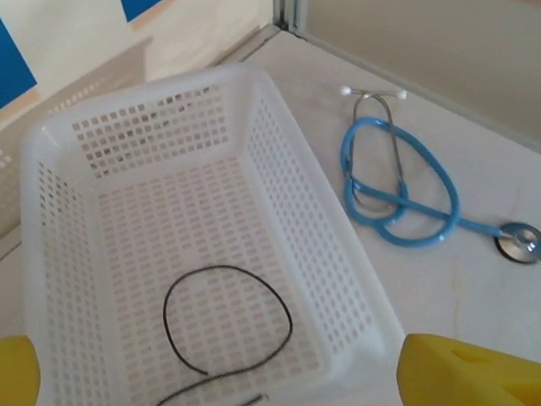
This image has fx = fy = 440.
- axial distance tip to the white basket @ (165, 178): 41.0 centimetres
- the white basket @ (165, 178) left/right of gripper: Left
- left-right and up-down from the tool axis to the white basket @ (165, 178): 5.6 centimetres left / 13.8 centimetres down
